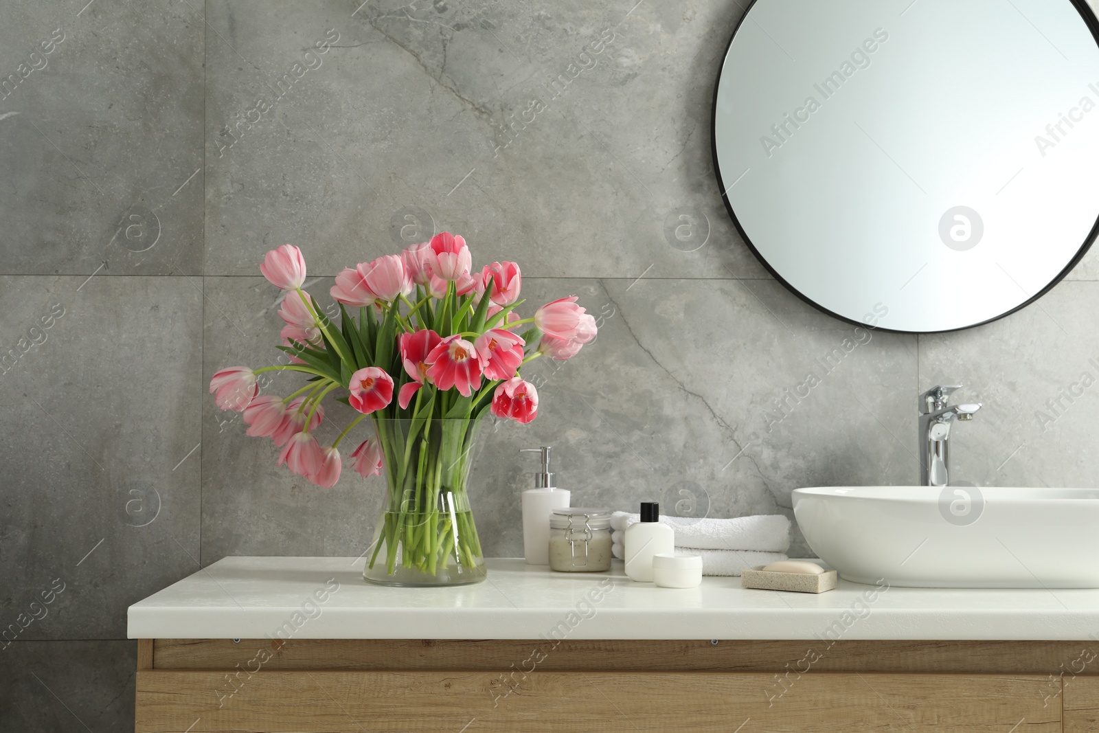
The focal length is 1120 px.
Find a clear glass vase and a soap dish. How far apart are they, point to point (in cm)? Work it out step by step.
Clear glass vase: at (426, 505), depth ≈ 145.3 cm
Soap dish: at (788, 580), depth ≈ 142.3 cm
Gap in the image plane ≈ 47.0 cm
Depth gap = 145.3 − 142.3 = 3.0 cm
Total distance = √(gap in the image plane² + depth gap²) = √(47.0² + 3.0²) = 47.1 cm
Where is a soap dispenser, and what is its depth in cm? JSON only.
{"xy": [541, 510], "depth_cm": 162.5}
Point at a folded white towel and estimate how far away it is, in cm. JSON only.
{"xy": [721, 532], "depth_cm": 155.2}
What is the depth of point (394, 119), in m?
1.740
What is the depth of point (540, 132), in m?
1.746
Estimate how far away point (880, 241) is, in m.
1.749
